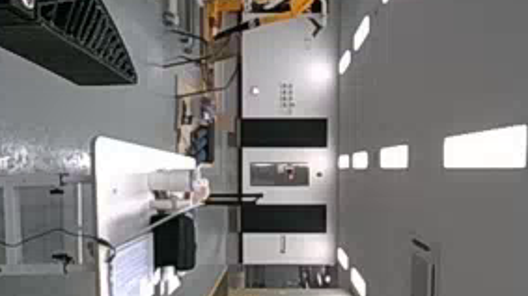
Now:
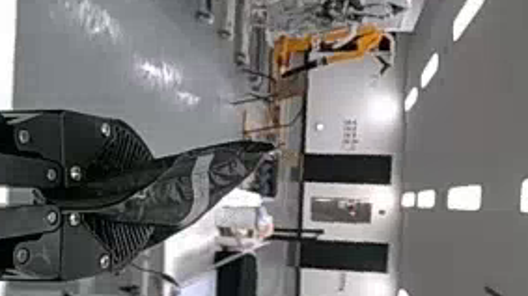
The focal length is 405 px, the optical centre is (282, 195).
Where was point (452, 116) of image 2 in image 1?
[382, 78]
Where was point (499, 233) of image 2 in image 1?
[424, 189]
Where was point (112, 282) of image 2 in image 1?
[42, 250]
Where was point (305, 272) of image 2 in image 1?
[246, 237]
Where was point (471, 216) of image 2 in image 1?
[400, 174]
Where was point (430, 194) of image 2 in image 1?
[363, 155]
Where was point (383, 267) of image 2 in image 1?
[322, 227]
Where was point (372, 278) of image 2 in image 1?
[312, 238]
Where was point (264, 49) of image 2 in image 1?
[193, 8]
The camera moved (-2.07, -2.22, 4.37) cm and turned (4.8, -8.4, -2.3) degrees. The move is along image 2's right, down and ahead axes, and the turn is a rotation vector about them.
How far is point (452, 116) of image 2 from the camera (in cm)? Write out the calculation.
In image 1: (382, 78)
Lens distortion: small
Without the rotation = (382, 78) rotated by (-4.8, 8.4, 2.3) degrees = (449, 115)
Disparity in x = 449 - 452 = -3 px, too small to triangulate
Depth: about 558.2 cm
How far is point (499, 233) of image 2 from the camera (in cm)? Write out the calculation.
In image 1: (424, 189)
Lens distortion: small
Without the rotation = (424, 189) rotated by (-4.8, 8.4, 2.3) degrees = (495, 231)
Disparity in x = 495 - 499 = -4 px, too small to triangulate
Depth: about 385.5 cm
